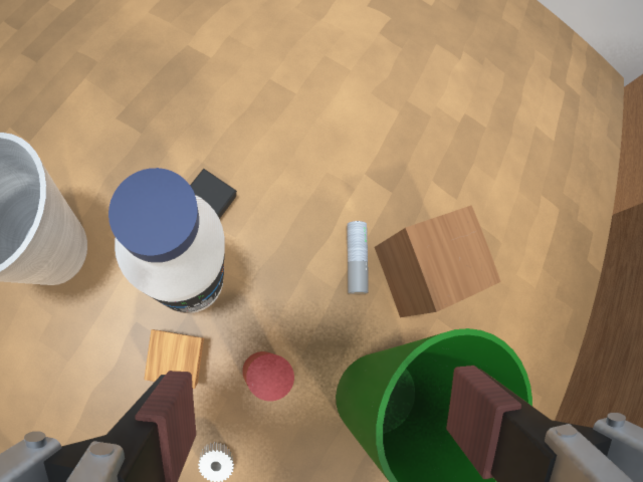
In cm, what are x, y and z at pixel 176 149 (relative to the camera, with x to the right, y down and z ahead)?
(-10.6, -6.8, 28.6)

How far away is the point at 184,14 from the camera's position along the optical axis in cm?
31.6

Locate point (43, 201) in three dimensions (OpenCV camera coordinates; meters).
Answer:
(-0.126, -0.018, 0.160)

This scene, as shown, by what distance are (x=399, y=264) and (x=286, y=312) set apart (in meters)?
0.08

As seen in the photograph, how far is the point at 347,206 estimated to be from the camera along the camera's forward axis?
1.006ft

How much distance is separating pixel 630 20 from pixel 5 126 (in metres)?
0.70

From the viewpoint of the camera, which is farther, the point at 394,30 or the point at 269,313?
the point at 394,30

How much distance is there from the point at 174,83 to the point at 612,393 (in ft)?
2.30

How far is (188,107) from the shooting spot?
0.30 m

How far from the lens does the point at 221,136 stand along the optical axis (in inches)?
11.68

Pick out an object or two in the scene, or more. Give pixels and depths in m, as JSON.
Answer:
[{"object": "gear", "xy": [215, 468], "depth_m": 0.229}, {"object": "cup", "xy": [421, 403], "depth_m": 0.271}, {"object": "cylinder", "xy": [268, 376], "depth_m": 0.222}, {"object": "bottle", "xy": [163, 234], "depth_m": 0.125}, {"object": "battery", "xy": [357, 258], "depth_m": 0.284}, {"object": "block", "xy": [213, 192], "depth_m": 0.270}]

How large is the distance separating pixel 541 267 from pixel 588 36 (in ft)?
1.20

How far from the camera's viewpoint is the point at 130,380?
0.24m

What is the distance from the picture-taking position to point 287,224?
29.3 centimetres

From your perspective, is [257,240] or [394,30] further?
[394,30]

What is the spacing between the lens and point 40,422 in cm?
21.9

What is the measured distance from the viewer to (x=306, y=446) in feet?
0.85
